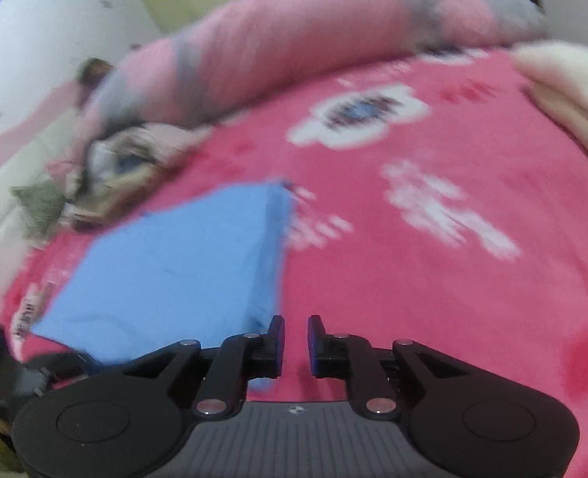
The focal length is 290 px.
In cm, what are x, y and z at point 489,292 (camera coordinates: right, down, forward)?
(14.2, 3.7, 17.5)

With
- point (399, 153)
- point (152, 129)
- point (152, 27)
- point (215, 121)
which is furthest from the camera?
point (152, 27)

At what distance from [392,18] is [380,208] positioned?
561 millimetres

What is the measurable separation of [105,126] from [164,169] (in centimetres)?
29.5

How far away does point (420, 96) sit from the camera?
0.440 metres

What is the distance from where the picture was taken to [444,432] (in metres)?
0.046

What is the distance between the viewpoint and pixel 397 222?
10.25 inches

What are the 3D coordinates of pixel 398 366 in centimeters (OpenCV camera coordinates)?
(3.3, 3.9, 8.0)

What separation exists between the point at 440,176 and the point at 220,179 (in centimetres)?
37.2

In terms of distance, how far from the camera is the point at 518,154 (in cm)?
26.0

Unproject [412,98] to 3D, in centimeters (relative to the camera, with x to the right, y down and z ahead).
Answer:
(20.7, -25.1, 44.3)

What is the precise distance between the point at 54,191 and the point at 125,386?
115.9cm

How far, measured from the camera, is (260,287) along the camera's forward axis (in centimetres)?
27.0

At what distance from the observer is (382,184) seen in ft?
1.019

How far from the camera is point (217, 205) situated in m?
0.418

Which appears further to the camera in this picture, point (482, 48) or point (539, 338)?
point (482, 48)

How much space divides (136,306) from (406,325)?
1.069 ft

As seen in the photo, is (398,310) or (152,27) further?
(152,27)

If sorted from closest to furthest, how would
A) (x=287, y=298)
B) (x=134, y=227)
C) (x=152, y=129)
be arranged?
(x=287, y=298)
(x=134, y=227)
(x=152, y=129)

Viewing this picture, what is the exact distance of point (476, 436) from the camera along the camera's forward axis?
0.137ft

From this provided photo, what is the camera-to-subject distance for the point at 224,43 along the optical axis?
1.920 feet

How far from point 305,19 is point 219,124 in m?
0.372

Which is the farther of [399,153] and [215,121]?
[215,121]
